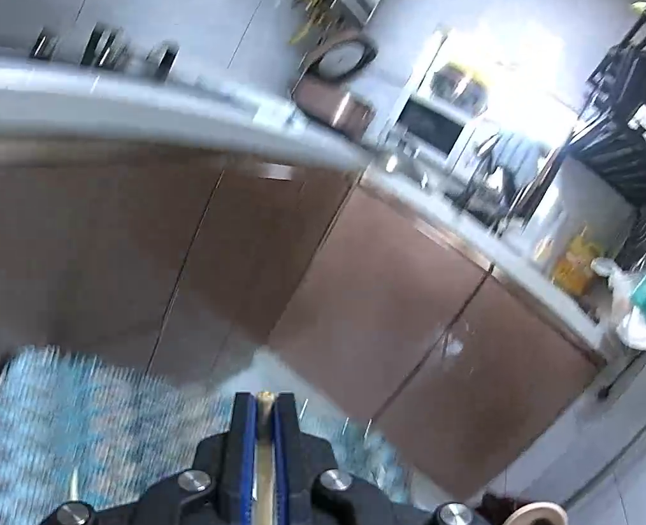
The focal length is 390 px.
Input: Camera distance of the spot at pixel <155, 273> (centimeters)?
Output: I'd estimate 56.5 cm.
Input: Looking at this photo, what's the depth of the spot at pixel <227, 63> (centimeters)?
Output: It's about 115.5 cm away.
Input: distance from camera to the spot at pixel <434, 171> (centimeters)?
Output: Its depth is about 149.9 cm.
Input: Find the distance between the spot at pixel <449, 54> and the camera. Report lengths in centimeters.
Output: Estimated at 146.4 cm.
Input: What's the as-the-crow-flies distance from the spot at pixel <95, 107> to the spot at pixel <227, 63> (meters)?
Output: It's about 0.997 m.
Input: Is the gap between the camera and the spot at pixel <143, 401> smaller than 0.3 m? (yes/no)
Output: no
